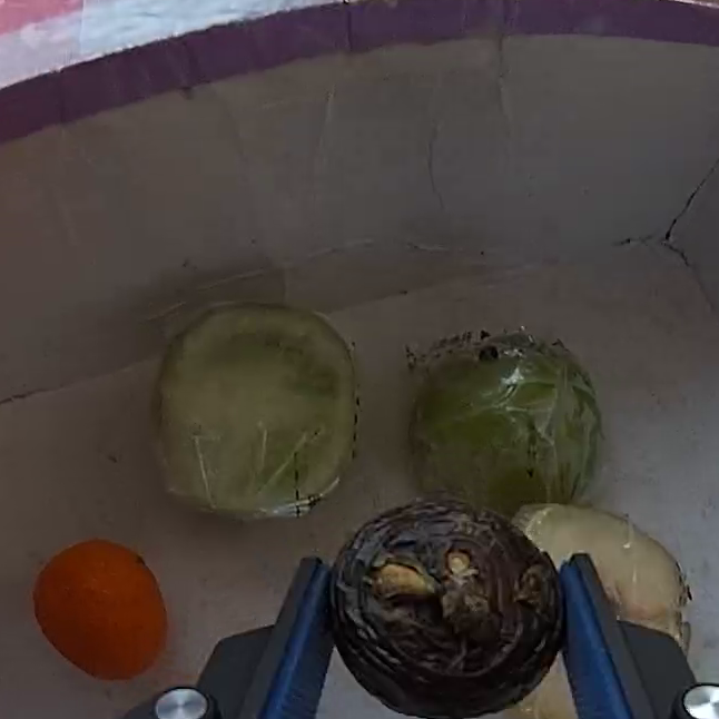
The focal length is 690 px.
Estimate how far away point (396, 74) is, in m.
0.154
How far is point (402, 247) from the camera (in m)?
0.219
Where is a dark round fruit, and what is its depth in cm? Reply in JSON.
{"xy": [445, 606], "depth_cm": 10.2}
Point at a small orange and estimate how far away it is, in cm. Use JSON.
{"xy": [101, 609], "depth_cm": 14.9}
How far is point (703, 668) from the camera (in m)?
0.200
